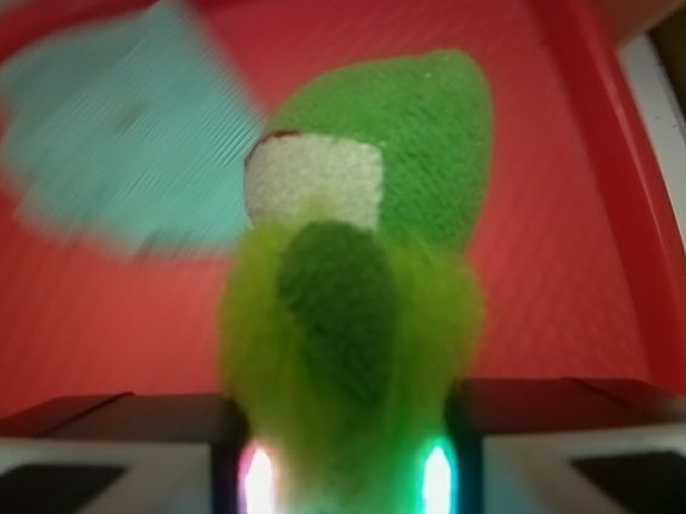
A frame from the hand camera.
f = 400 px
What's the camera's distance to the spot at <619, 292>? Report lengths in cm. About 16.6 centimetres
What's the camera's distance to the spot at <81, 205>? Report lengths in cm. About 13.7 centimetres
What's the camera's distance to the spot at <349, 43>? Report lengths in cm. About 15.7 centimetres
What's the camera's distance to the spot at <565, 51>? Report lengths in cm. About 16.4 centimetres
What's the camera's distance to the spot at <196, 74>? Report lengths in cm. About 14.3 centimetres
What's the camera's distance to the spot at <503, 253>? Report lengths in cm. About 16.0 centimetres
